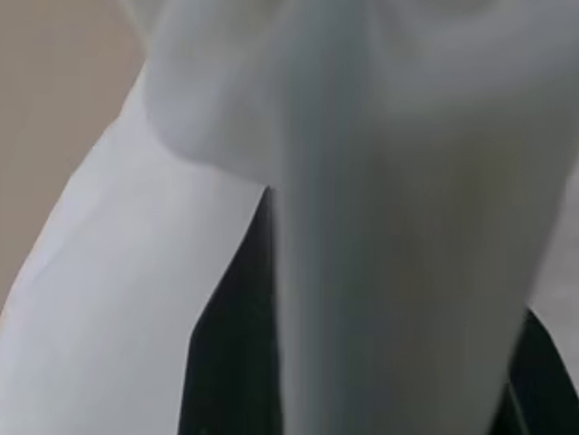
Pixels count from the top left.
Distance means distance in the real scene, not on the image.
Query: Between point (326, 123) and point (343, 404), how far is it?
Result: 3.2 cm
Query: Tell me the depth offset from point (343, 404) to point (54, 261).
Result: 17.2 cm
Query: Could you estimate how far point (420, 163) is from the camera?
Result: 8.9 cm
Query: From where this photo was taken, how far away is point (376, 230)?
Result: 8.5 cm
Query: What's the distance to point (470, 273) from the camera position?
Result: 8.8 cm
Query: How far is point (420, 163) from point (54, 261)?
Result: 18.7 cm
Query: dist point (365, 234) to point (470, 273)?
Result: 1.4 cm
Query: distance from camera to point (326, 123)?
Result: 8.7 cm
